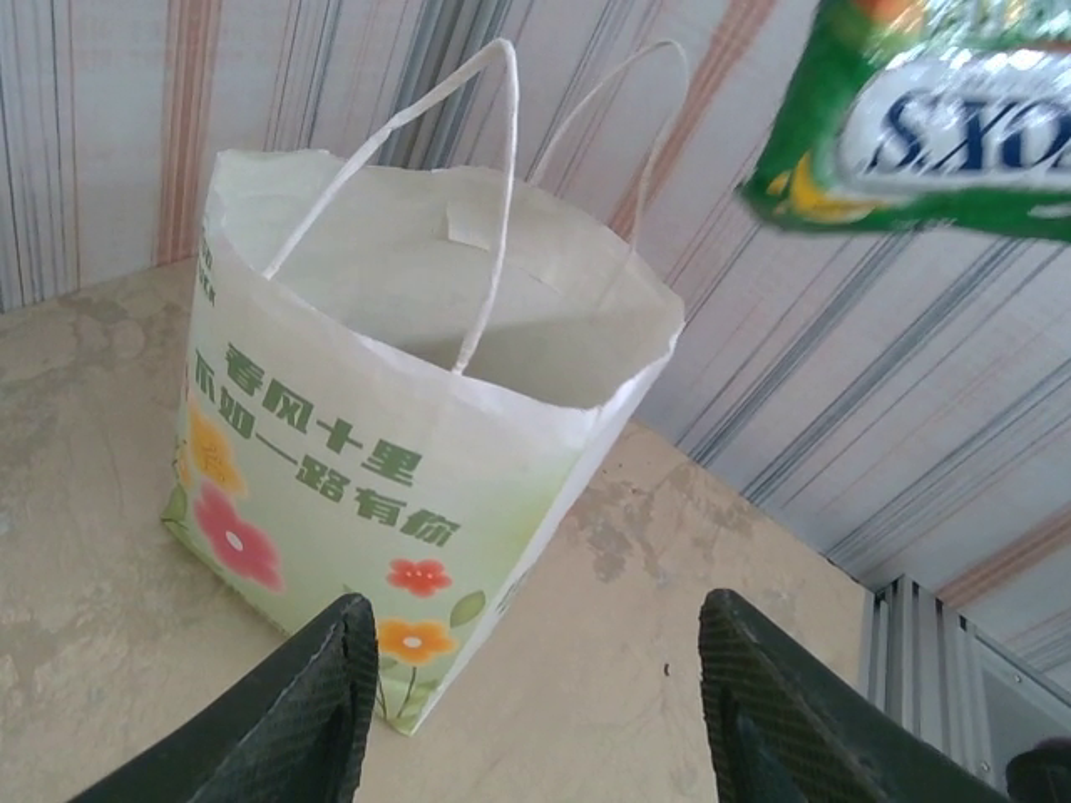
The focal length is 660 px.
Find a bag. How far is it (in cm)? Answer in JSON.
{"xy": [414, 377], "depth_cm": 21.4}
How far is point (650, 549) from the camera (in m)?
0.58
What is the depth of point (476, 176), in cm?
34.9
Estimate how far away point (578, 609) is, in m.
0.50
